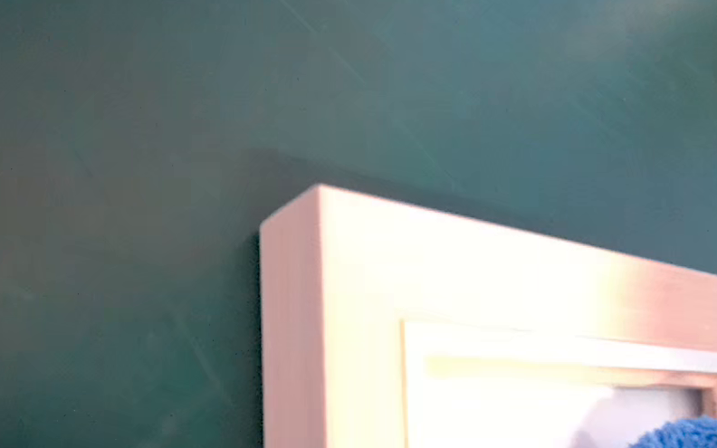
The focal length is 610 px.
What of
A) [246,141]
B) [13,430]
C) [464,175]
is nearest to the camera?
[13,430]

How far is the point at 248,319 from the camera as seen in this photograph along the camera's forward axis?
100 mm

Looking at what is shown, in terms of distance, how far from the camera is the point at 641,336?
0.389 ft

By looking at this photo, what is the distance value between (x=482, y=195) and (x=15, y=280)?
3.59 inches

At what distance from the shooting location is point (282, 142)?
11.2cm

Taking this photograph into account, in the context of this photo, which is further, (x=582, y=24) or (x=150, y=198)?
(x=582, y=24)

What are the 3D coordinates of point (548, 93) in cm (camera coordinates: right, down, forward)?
(4.6, -2.8, 15.5)

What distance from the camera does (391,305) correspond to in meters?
0.086

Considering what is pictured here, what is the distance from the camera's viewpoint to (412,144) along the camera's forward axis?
12.8cm

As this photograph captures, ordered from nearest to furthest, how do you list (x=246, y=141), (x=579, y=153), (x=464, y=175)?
(x=246, y=141), (x=464, y=175), (x=579, y=153)

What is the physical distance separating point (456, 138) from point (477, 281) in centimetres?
4.6

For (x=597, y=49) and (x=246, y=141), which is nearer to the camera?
(x=246, y=141)

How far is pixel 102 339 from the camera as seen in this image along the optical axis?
0.088 metres

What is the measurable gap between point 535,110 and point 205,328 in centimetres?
9.5

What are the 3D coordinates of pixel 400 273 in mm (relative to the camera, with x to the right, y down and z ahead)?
(6, 7, 88)

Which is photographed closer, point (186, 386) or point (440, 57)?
point (186, 386)

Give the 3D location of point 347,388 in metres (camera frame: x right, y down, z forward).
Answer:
(-0.002, 0.021, 0.080)

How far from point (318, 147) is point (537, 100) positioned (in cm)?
6.4

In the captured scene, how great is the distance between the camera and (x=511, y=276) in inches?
3.98

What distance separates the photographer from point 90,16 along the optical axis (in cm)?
9.9

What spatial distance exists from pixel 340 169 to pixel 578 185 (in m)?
0.069

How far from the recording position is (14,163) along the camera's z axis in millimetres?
88

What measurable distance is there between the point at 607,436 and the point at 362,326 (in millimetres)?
71
